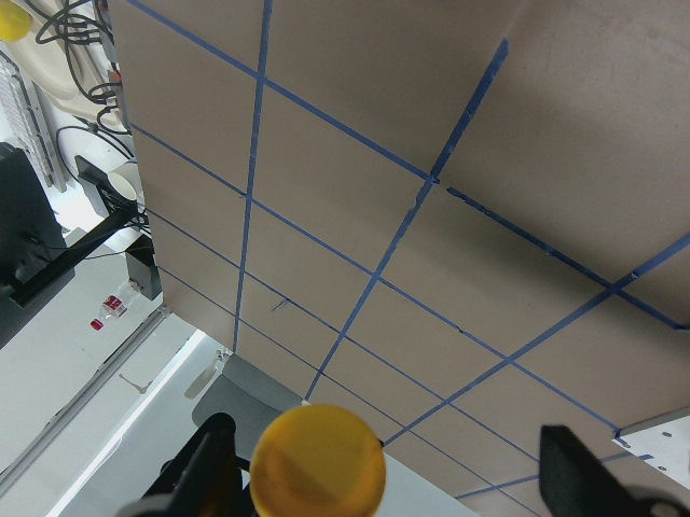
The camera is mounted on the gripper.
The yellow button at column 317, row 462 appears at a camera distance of 14.1 cm.
